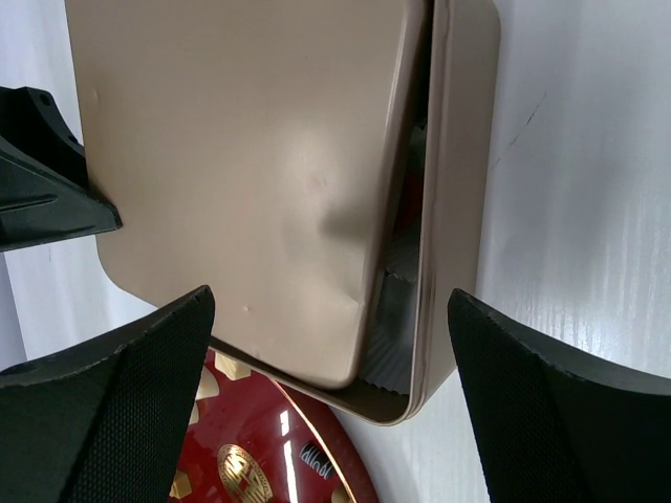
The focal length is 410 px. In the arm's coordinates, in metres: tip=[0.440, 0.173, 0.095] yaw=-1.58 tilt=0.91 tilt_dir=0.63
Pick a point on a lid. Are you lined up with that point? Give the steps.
Lid: at (241, 121)
Where the gripper would land, going straight down: (348, 293)
Gap right in the picture ≈ -0.051 m
Gap up in the picture ≈ 0.067 m
Picture right, in the arm's axes = (cos(yaw), sin(yaw)) = (cos(-1.58), sin(-1.58)) = (-0.009, -1.000)
Picture up, in the arm's axes = (-sin(yaw), cos(yaw)) = (1.000, -0.009)
Move = gap right × picture right + gap up × picture up = -0.051 × (-0.009, -1.000) + 0.067 × (1.000, -0.009) = (0.067, 0.050) m
Target = tip + move = (0.440, 0.173) + (0.067, 0.050) = (0.507, 0.223) m
Distance to move = √(0.067² + 0.050²) = 0.084 m
Lined up (within 0.02 m)? 0.084 ≥ 0.02, so no
